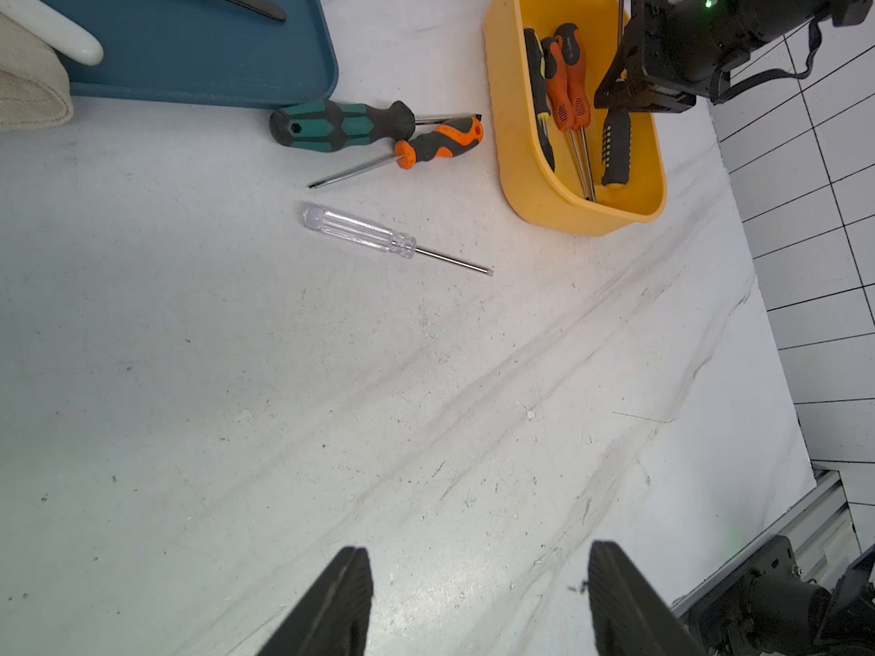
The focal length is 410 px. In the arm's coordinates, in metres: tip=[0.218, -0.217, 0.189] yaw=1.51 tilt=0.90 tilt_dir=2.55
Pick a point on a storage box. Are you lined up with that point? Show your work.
Storage box: at (559, 216)
Going straight down, the gripper lands at: (308, 495)
Error right in the image ≈ 0.173 m
Error up in the image ≈ 0.201 m
Image right, in the arm's axes = (cos(yaw), sin(yaw)) = (cos(1.51), sin(1.51)) = (0.061, 0.998)
Image up, in the arm's axes = (-sin(yaw), cos(yaw)) = (-0.998, 0.061)
Move = error right · image right + error up · image up = 0.173 · (0.061, 0.998) + 0.201 · (-0.998, 0.061) = (-0.190, 0.185) m
New position = tip + move = (0.218, -0.217) + (-0.190, 0.185) = (0.028, -0.032) m
Distance to move = √((-0.190)² + 0.185²) = 0.265 m
Lined up (within 0.02 m)? 0.265 ≥ 0.02, so no
